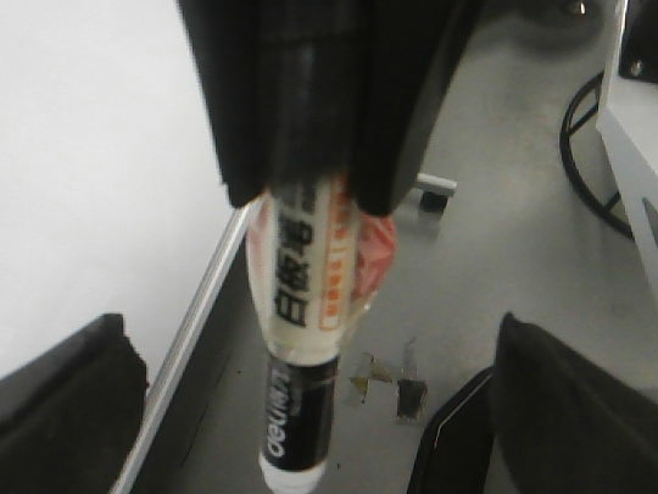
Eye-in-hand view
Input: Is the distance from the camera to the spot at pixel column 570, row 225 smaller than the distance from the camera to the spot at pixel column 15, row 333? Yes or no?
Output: No
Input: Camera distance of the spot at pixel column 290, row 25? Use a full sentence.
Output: Seen from the camera, the spot at pixel column 290, row 25 lies at a depth of 0.074 meters.
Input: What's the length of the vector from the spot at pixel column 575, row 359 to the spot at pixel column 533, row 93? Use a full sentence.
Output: The spot at pixel column 533, row 93 lies at a distance from the spot at pixel column 575, row 359 of about 1.413 meters.
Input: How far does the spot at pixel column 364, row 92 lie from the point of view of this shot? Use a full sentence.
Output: The spot at pixel column 364, row 92 lies at roughly 0.079 meters from the camera.
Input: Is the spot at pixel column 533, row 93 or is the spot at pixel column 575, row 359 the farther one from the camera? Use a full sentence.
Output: As for the spot at pixel column 533, row 93 and the spot at pixel column 575, row 359, the farther away is the spot at pixel column 533, row 93.
